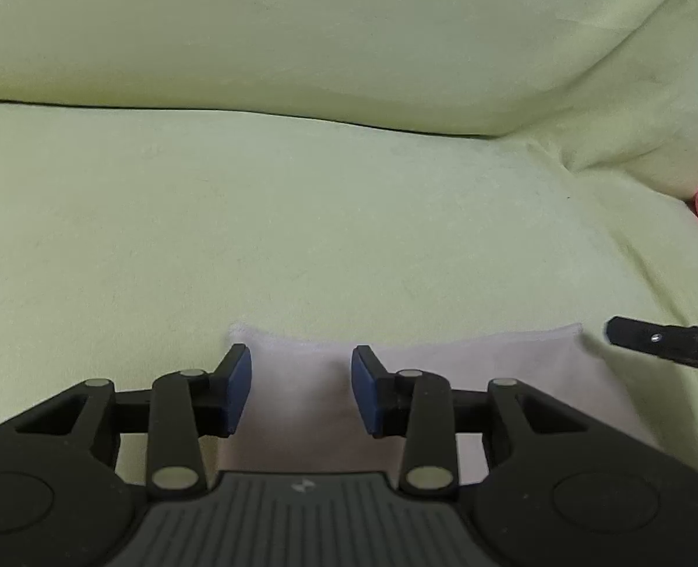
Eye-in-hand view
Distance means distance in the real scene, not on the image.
**Give an estimate of the distance between point (328,50) and point (229,24). Answer in a sentence.**
Measured point to point, point (328,50) and point (229,24) are 9.4 centimeters apart.

**depth from camera for point (74,547)
Answer in a sentence.**
From the lens, point (74,547) is about 4.2 centimeters away.

**I'd like to know the distance between point (547,137) and point (372,102). Answer in a sentence.**
Point (547,137) and point (372,102) sit about 30.3 centimeters from each other.

**i need the depth for point (547,137)
Answer in a sentence.**
Point (547,137) appears at a camera distance of 55.9 centimeters.

**Am I right that point (372,102) is closer to the camera than point (328,50), or not?**
No

